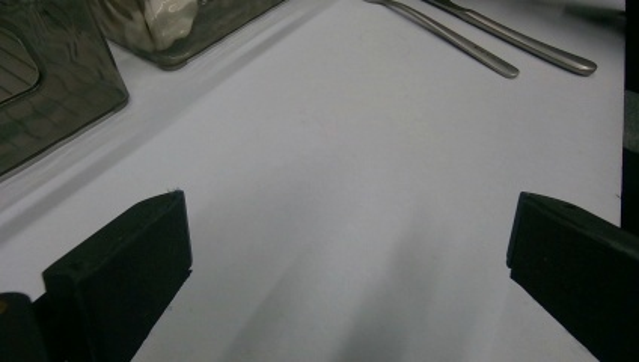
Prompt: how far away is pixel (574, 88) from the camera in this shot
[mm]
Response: 239 millimeters

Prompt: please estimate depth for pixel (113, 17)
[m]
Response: 0.197 meters

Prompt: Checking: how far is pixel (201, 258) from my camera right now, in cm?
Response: 14.0 centimeters

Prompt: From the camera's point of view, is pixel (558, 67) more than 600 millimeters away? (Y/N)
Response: N

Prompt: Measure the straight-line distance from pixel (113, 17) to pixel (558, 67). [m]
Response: 0.317 meters

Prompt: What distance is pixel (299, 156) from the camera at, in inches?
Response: 7.0 inches

